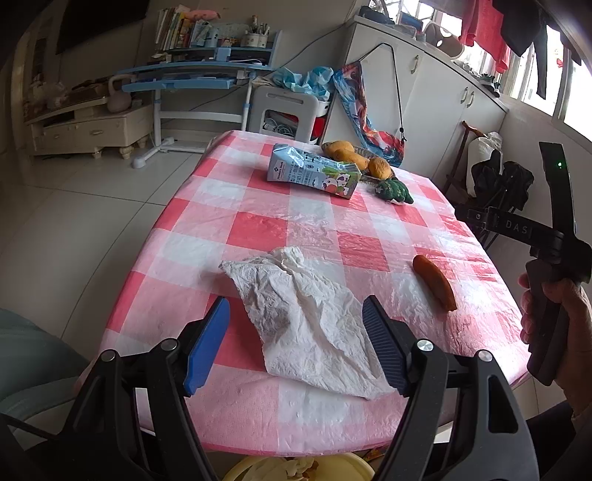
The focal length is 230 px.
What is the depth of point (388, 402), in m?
0.123
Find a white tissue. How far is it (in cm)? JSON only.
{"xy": [307, 319], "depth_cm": 15.5}
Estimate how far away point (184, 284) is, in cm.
16.1
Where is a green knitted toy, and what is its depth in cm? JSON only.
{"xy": [391, 189], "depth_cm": 34.0}
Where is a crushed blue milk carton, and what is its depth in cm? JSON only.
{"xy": [291, 164], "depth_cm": 28.1}
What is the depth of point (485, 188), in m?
0.850
